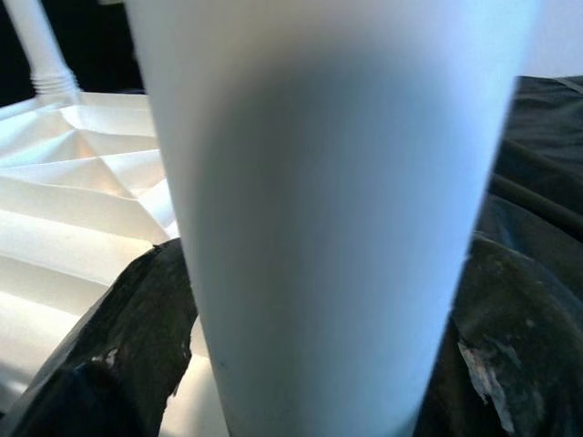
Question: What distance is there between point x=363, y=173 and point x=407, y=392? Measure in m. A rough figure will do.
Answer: Best guess: 0.04 m.

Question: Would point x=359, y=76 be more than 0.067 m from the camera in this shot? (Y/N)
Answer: N

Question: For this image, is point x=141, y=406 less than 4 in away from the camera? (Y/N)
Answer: Y

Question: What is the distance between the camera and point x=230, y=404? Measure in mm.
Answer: Roughly 73 mm from the viewpoint.

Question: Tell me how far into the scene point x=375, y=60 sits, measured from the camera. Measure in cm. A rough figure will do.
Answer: It's 4 cm away.

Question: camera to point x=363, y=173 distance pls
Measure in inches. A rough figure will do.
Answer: Maybe 2 in.

